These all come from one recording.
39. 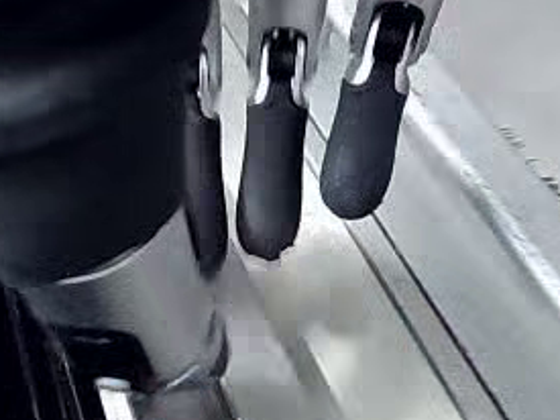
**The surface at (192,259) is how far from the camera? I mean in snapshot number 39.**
8.9 cm.

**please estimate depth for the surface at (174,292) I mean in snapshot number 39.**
8.2 cm.

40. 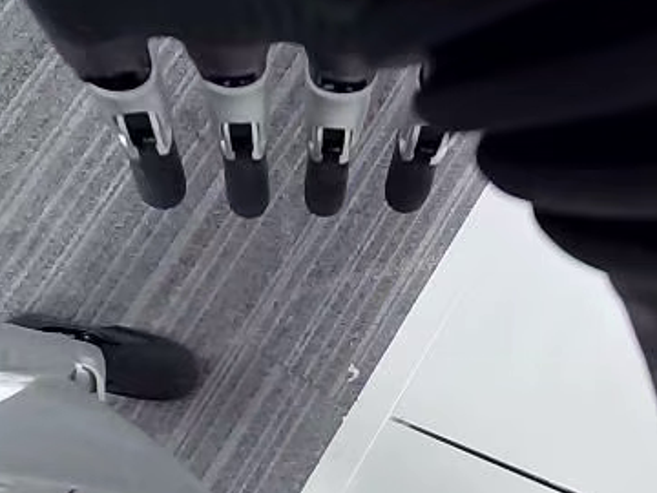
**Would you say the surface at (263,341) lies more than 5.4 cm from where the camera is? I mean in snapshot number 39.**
Yes.

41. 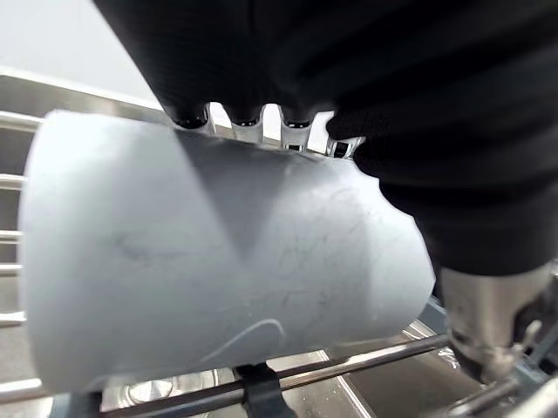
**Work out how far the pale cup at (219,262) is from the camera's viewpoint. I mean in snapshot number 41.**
7.6 cm.

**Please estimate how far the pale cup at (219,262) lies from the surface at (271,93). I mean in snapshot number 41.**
5.0 cm.

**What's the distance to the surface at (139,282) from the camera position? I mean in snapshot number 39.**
7.4 cm.

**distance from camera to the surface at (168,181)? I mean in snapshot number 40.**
16.7 cm.

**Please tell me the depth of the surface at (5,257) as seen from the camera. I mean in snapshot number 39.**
6.1 cm.

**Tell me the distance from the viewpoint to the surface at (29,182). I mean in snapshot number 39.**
5.5 cm.

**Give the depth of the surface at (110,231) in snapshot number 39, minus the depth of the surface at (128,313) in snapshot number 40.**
-47.3 cm.

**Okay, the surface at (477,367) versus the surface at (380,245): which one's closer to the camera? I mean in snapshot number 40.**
The surface at (477,367).

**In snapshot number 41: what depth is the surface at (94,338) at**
6.8 cm.

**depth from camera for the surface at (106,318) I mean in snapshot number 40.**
53.4 cm.

